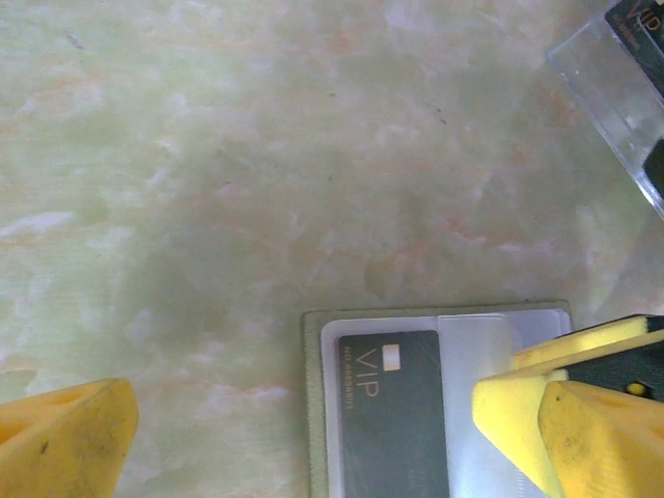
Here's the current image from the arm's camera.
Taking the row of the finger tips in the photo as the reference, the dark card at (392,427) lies below it.
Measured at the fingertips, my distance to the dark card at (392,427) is 11.1 centimetres.
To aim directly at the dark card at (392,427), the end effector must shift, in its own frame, down.
